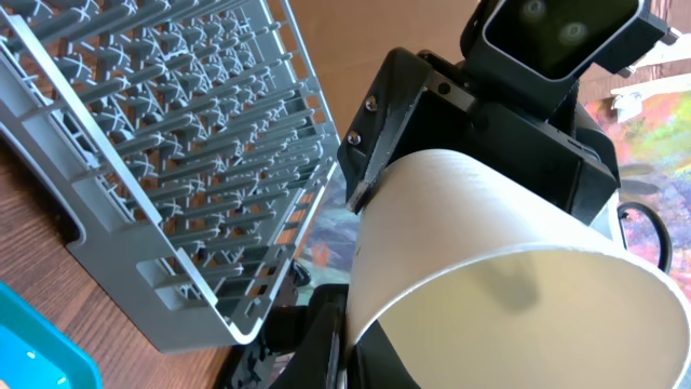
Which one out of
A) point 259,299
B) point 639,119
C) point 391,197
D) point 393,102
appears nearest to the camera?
point 391,197

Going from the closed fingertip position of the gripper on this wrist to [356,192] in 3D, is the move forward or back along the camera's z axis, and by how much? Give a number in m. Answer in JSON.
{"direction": "forward", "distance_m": 0.037}

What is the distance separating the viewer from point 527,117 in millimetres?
163

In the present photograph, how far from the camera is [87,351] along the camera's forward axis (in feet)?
1.008

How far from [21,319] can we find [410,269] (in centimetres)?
32.5

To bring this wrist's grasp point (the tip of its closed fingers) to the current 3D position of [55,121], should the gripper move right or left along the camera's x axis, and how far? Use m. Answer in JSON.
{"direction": "left", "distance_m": 0.213}

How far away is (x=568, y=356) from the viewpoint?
102 millimetres

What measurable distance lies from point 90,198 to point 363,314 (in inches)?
11.54

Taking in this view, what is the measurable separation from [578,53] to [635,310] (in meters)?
0.108

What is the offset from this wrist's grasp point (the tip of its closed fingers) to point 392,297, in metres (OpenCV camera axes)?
(0.010, -0.014, -0.026)

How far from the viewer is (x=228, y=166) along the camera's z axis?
0.505 metres

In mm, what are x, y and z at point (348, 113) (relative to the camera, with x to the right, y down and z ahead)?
(4, -202, 871)

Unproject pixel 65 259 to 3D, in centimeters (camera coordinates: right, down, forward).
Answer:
(-24.7, 5.6, 30.4)

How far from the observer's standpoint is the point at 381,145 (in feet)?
0.443

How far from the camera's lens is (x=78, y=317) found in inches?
12.02

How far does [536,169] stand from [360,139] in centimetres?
8.3

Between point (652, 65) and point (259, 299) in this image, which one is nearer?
point (259, 299)

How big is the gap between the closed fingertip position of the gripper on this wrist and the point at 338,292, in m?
0.384

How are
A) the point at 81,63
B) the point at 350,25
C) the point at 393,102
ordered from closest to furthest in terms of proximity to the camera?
the point at 393,102
the point at 81,63
the point at 350,25

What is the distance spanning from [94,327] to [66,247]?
0.252 feet

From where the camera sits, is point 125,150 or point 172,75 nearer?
point 125,150

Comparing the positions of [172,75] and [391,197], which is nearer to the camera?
[391,197]

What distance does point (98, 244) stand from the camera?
299 mm

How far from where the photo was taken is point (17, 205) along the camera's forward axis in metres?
0.280

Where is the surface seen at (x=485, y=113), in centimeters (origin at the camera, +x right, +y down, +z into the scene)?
(6.5, -3.8, 16.5)

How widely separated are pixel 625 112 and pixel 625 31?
90.0 centimetres

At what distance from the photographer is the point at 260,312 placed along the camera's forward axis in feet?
1.294
